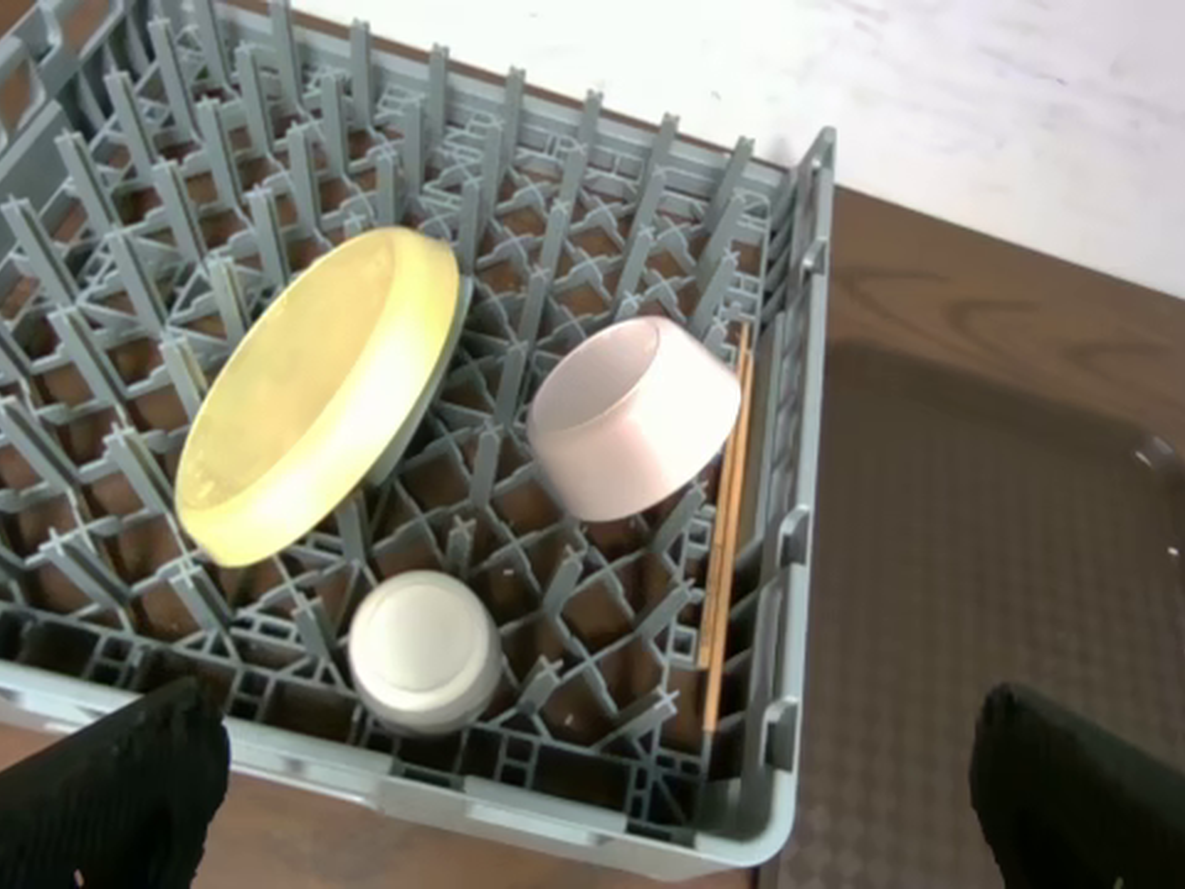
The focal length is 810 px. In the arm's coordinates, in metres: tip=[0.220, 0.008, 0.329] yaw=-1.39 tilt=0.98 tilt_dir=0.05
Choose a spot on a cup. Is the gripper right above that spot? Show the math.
Cup: pixel (420, 648)
Spot straight below the gripper: (438, 854)
Error right in the image ≈ -0.020 m
Error up in the image ≈ 0.071 m
Image right, in the arm's axes = (cos(yaw), sin(yaw)) = (cos(-1.39), sin(-1.39)) = (0.180, -0.984)
Image up, in the arm's axes = (-sin(yaw), cos(yaw)) = (0.984, 0.180)
Move = error right × image right + error up × image up = -0.020 × (0.180, -0.984) + 0.071 × (0.984, 0.180) = (0.066, 0.032) m
Goal = tip + move = (0.220, 0.008) + (0.066, 0.032) = (0.286, 0.040) m
Length of the move = √(0.066² + 0.032²) = 0.073 m
Lined up (within 0.02 m)? 0.073 ≥ 0.02, so no
